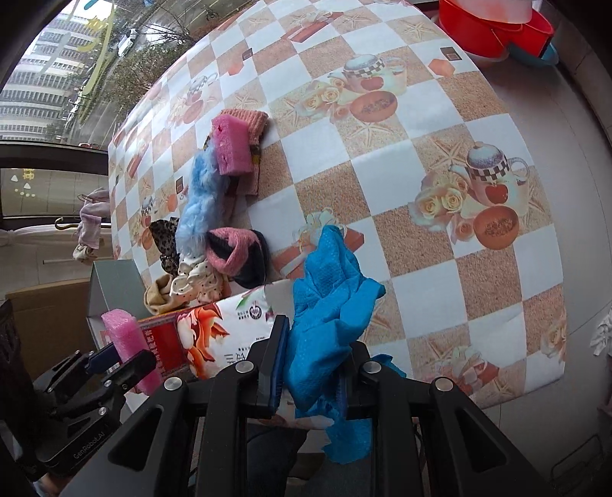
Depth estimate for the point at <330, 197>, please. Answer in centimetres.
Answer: Around 23.3 centimetres
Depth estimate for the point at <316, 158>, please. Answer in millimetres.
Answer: Around 236 millimetres
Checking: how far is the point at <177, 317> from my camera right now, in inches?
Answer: Around 10.2 inches
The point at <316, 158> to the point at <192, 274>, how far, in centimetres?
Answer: Around 19.2 centimetres
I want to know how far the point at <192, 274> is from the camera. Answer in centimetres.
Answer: Around 25.4 centimetres
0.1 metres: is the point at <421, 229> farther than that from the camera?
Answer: Yes
